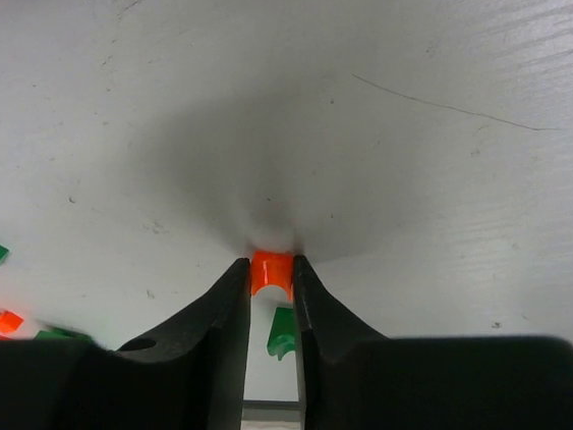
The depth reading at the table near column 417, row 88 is 3.7 inches.
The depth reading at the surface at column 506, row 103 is 3.7 inches.
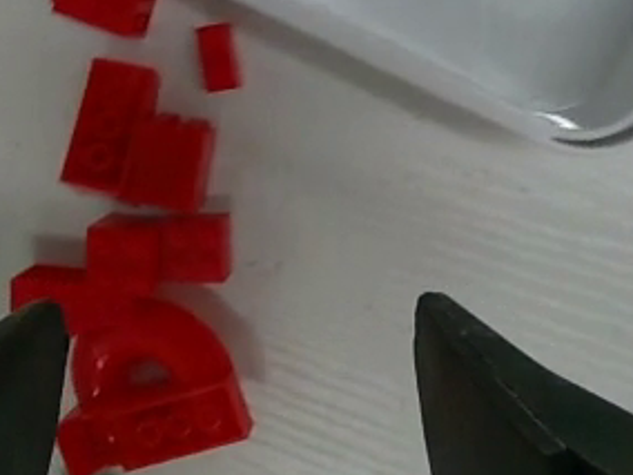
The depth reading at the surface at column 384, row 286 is 8.8 inches.
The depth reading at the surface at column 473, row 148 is 8.4 inches.
